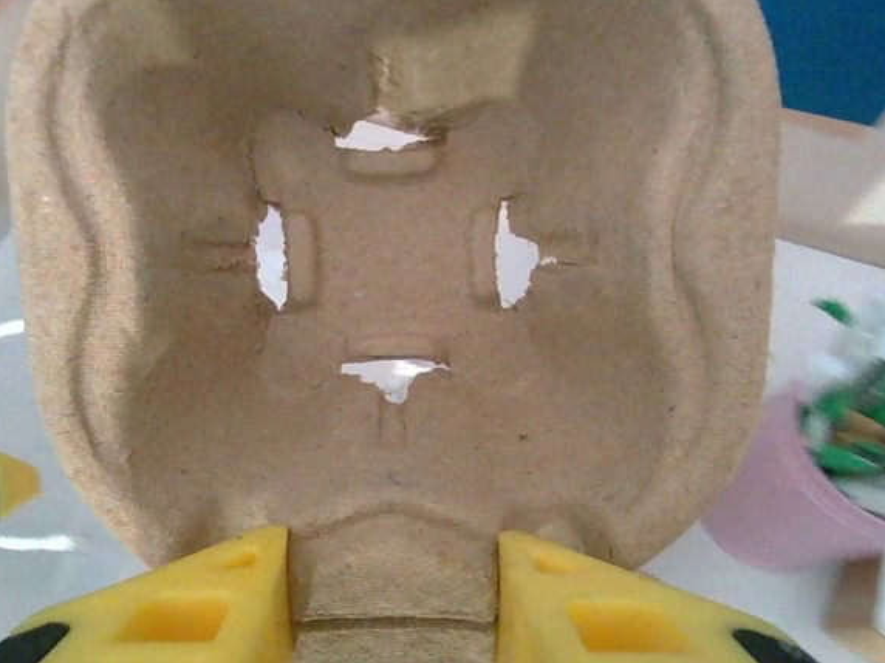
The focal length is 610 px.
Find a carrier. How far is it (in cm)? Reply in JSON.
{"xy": [392, 268], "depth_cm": 12.3}
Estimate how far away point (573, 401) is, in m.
0.104
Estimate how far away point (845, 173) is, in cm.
50.5
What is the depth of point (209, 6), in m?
0.088
